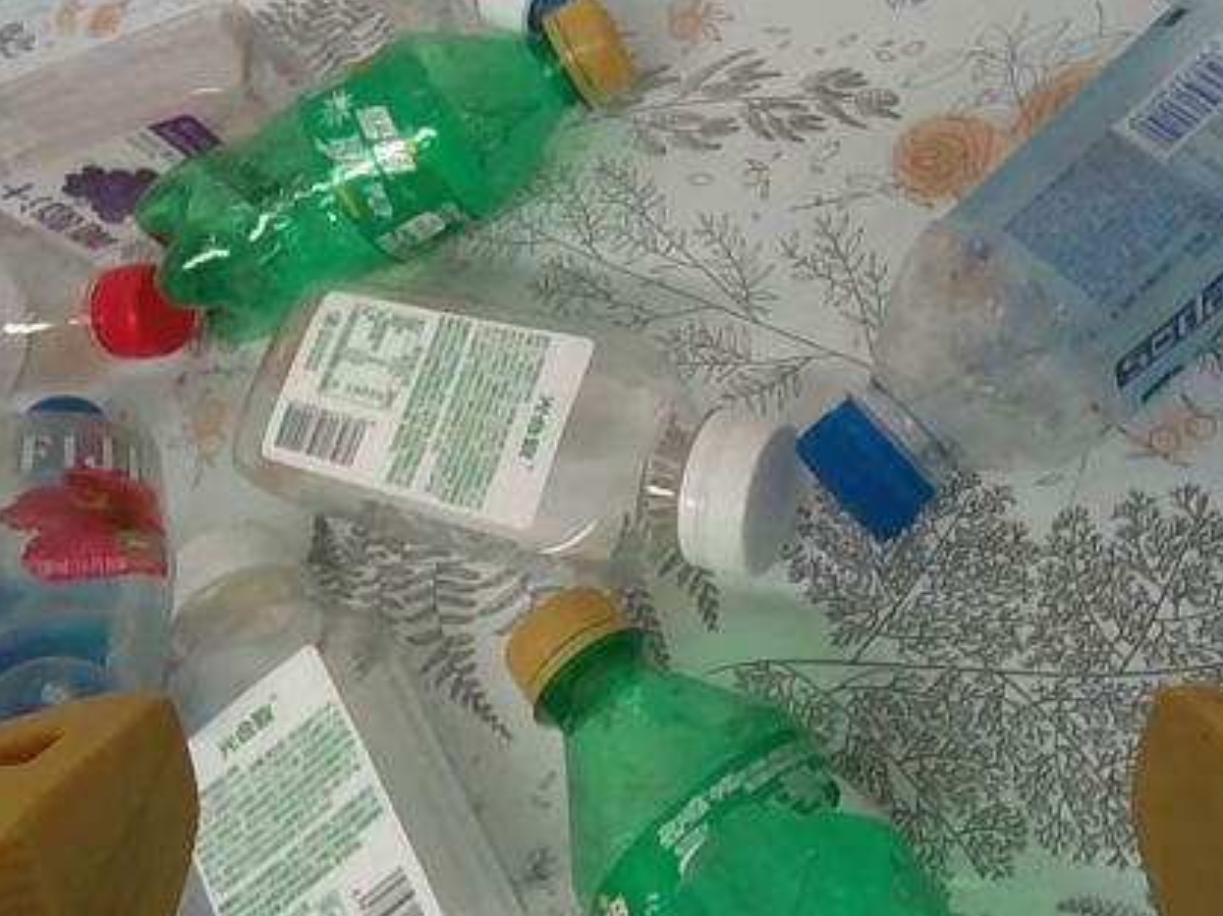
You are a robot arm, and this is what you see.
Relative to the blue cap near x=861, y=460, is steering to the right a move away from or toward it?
toward
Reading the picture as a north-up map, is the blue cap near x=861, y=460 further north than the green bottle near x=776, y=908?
yes
